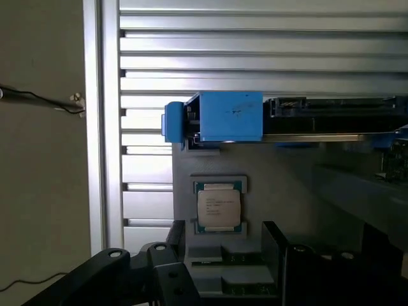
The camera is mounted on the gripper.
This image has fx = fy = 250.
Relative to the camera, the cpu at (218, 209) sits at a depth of 244 mm.
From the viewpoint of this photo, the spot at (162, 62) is 254 mm away.
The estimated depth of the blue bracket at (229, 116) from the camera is 100 mm.
